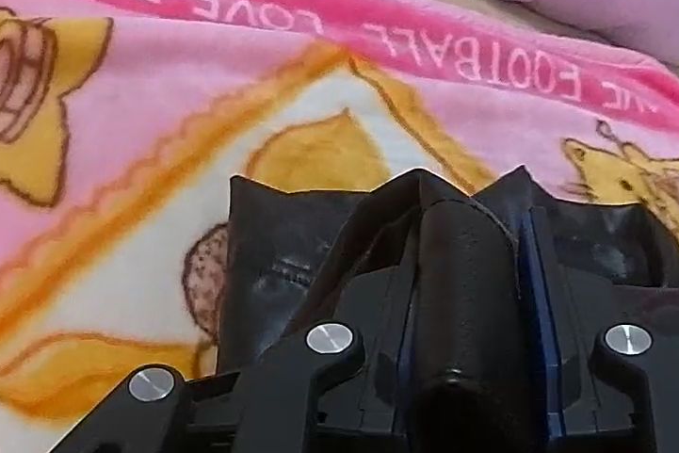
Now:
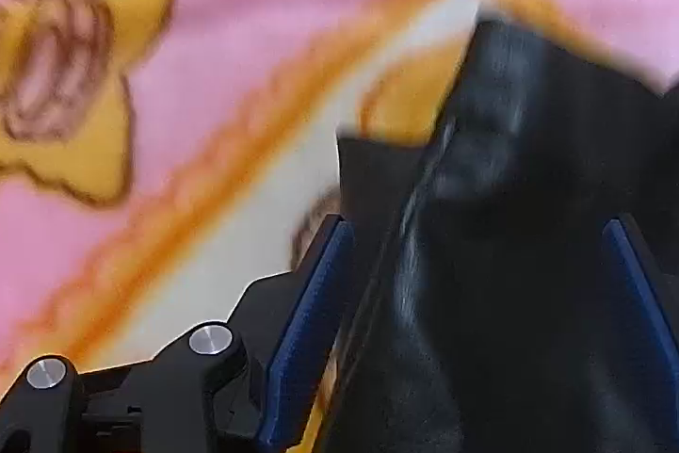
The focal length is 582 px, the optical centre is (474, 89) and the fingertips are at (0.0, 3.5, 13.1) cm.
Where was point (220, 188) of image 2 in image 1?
[134, 206]
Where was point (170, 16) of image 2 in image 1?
[105, 55]
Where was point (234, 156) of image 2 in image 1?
[147, 183]
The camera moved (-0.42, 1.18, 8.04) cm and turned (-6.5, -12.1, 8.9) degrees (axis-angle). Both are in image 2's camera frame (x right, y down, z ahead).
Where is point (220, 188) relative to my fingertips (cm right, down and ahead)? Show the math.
Same point in image 1: (134, 206)
Lens distortion: too large to triangulate
Depth by eye ≈ 23.8 cm
Right of the camera ≈ -11.3 cm
Down from the camera ≈ 4.4 cm
Offset = (right, down, depth) − fingertips = (-11.3, 4.4, 23.8) − (0.0, 3.5, 13.1) = (-11.3, 0.9, 10.7) cm
Between the fingers? no
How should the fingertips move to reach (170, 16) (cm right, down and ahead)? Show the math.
Same point in image 1: (105, 55)
Lens distortion: too large to triangulate
Depth by eye ≈ 30.3 cm
Right of the camera ≈ -17.7 cm
Down from the camera ≈ -4.3 cm
Offset = (right, down, depth) − fingertips = (-17.7, -4.3, 30.3) − (0.0, 3.5, 13.1) = (-17.7, -7.8, 17.2) cm
Between the fingers? no
